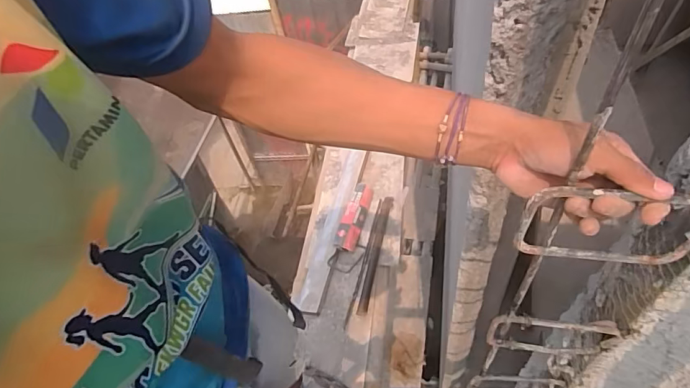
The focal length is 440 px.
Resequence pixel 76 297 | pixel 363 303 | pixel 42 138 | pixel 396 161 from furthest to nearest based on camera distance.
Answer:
pixel 396 161 > pixel 363 303 > pixel 76 297 > pixel 42 138

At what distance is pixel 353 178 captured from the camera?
189.8cm

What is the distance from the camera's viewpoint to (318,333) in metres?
1.408

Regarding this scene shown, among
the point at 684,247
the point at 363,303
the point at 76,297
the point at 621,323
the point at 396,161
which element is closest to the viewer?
the point at 76,297

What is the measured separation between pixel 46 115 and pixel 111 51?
0.064m

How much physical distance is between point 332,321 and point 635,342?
1046 mm

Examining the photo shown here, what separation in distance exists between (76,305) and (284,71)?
0.210 m

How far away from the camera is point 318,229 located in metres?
1.689

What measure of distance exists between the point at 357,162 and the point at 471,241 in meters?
1.026

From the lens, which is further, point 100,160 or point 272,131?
point 272,131

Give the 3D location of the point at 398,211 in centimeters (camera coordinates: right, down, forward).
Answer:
(20.8, 6.6, 166.8)

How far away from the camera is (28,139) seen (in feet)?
0.721

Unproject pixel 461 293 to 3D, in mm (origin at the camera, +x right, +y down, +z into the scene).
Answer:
(311, 264, 1143)

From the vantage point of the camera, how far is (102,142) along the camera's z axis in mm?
259

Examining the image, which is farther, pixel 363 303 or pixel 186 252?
pixel 363 303

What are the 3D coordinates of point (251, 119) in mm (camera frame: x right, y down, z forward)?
(-74, -61, 382)

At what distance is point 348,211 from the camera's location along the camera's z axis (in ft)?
5.443

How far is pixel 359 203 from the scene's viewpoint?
1693 mm

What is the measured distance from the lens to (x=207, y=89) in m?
0.369

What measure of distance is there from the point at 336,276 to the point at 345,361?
298mm

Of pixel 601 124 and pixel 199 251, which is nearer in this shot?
pixel 601 124

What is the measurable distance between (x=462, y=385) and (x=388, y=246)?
2.846ft

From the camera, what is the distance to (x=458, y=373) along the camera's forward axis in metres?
1.817
